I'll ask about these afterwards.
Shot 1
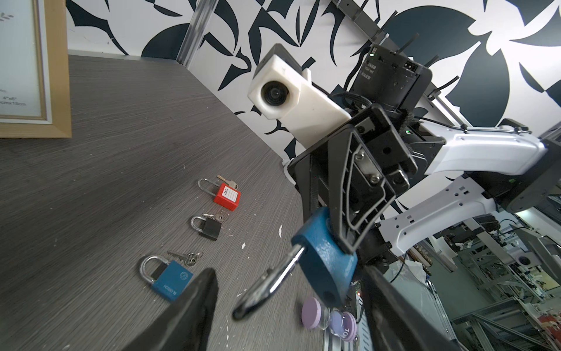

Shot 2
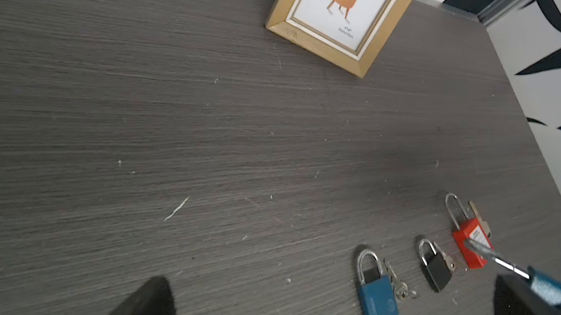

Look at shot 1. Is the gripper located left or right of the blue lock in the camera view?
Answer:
right
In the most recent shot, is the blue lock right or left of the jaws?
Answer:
right
